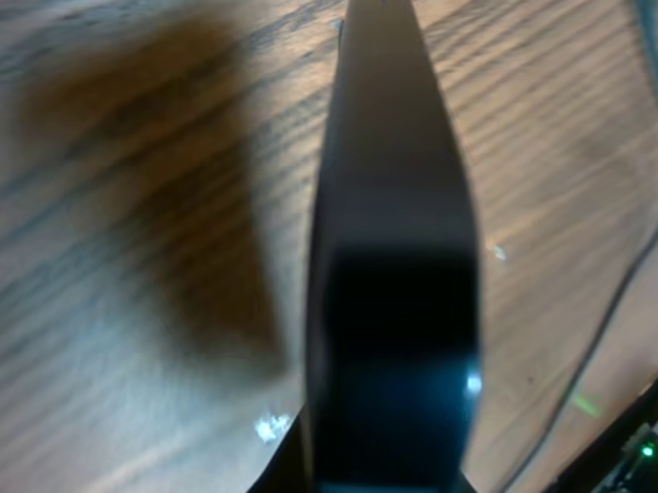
depth at the surface at column 593, row 346	342 mm
camera-to-surface at column 642, row 385 distance	485 mm
distance the surface at column 593, row 346 to the surface at column 209, row 353	305 mm
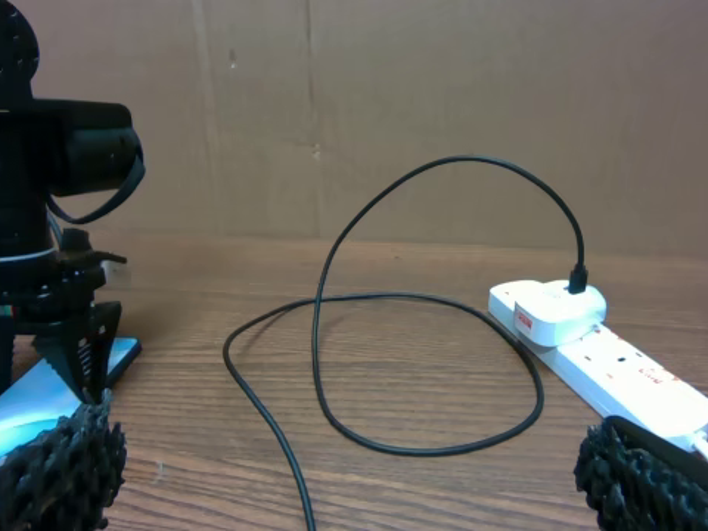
depth at the surface at column 67, row 118	314 mm
camera-to-surface at column 397, row 180 distance	596 mm
distance the surface at column 397, row 180 to the surface at column 67, row 118	372 mm
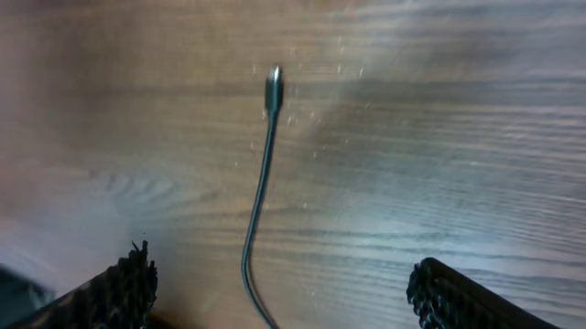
depth at the surface at column 184, row 280	324 mm
camera-to-surface at column 472, row 141 distance	158 mm
distance the surface at column 132, row 143 to the surface at column 510, row 95	294 mm
